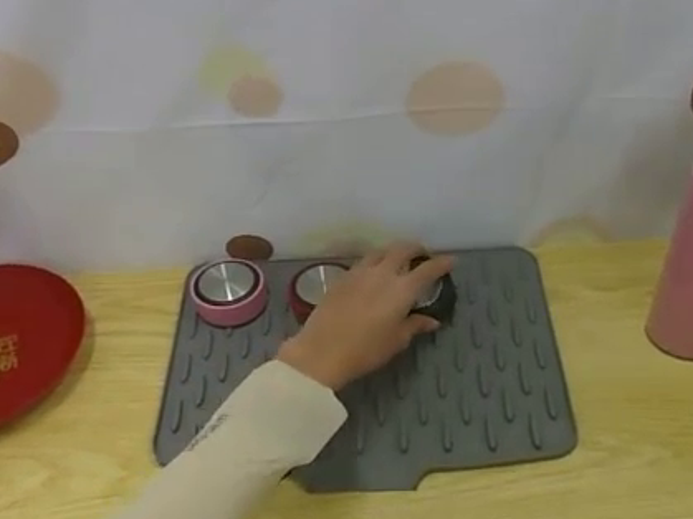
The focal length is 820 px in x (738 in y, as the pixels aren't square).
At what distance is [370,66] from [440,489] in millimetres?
338

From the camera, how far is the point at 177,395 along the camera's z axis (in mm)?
659

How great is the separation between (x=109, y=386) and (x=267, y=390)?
229mm

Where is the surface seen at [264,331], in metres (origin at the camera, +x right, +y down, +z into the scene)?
(-0.070, 0.069, 0.702)

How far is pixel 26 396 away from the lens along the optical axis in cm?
68.4

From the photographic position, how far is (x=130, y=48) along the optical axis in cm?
57.1

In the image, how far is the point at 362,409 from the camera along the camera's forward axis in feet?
2.06

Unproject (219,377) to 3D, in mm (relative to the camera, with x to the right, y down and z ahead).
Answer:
(-103, 106, 667)

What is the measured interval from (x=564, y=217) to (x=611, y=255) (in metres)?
0.07

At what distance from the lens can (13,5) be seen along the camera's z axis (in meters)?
0.54

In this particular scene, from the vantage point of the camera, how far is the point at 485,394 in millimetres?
635

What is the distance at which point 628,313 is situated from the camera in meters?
0.69

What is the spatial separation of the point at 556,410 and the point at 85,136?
0.43 m

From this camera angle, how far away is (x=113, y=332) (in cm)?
72.0

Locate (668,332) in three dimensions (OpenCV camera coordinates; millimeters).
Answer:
(251, 63, 643)

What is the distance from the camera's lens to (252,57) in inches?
22.63

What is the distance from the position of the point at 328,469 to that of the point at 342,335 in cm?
12.5
